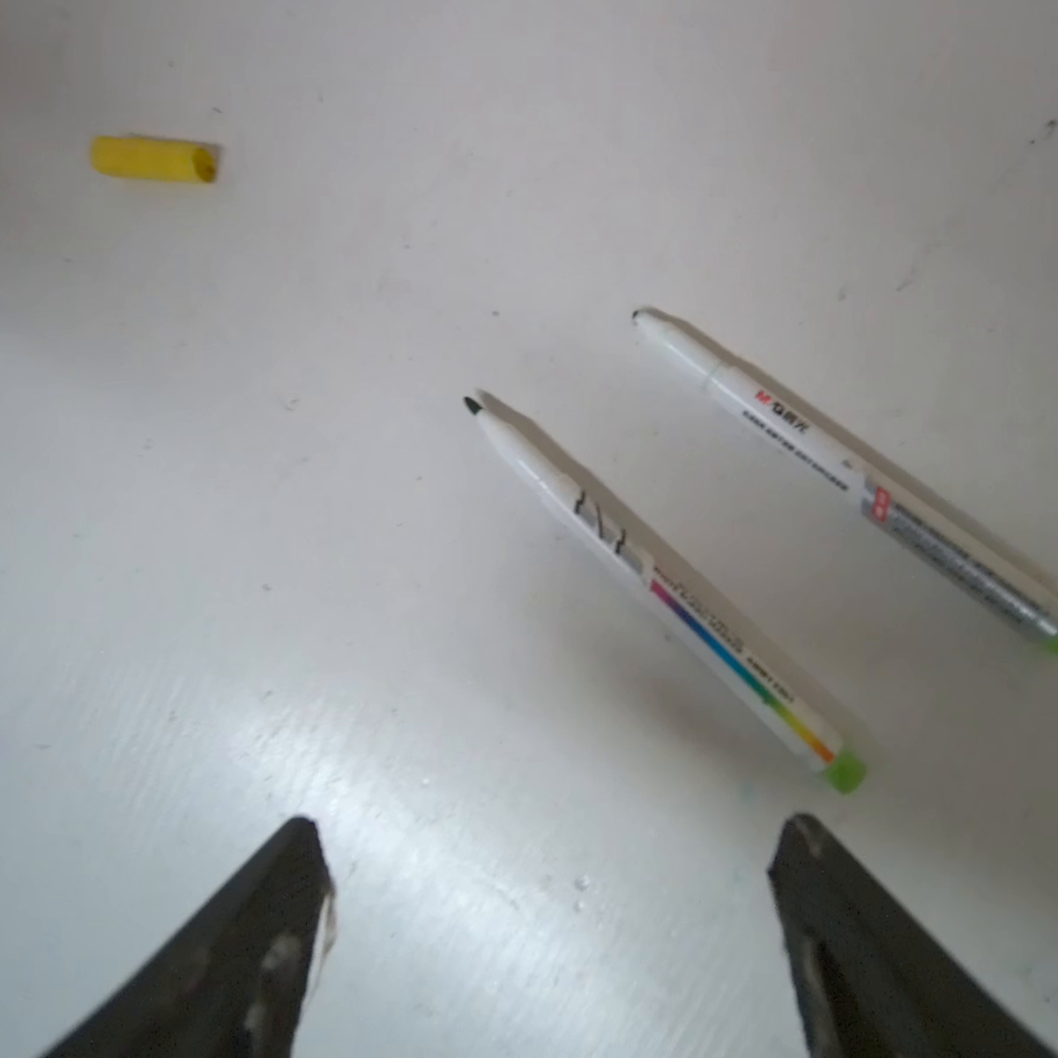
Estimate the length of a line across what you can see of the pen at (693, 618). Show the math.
Physical size ~ 13.8 cm
Edges: (470, 397), (859, 783)
Size in the image = sqrt((859 - 470)**2 + (783 - 397)**2) = 548 px
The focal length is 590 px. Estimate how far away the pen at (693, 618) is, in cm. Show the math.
Distance from the camera = focal length * physical size / size in the image = 590 * 13.8 / 548 = 14.9 cm
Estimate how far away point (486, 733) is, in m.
0.164
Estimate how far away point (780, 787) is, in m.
0.149
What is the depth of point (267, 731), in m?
0.177
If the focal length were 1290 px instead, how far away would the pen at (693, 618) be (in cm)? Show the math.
Distance from the camera = focal length * physical size / size in the image = 1290 * 13.8 / 548 = 32.5 cm
